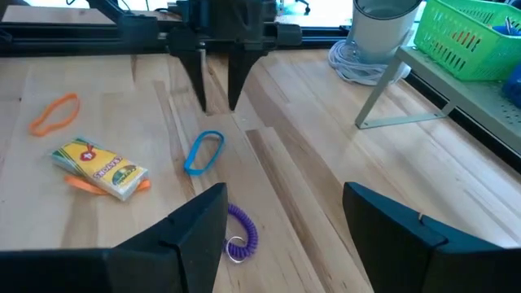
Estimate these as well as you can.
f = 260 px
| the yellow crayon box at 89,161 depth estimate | 27.4 centimetres |
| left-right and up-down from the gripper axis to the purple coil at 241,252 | 3.5 centimetres left and 12.8 centimetres down |
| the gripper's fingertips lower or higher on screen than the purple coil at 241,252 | Higher |
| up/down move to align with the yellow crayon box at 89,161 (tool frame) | 5.6 centimetres down |
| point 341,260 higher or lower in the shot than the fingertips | Lower |
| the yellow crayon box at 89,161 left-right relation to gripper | Left |
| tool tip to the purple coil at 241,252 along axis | 10.3 centimetres |
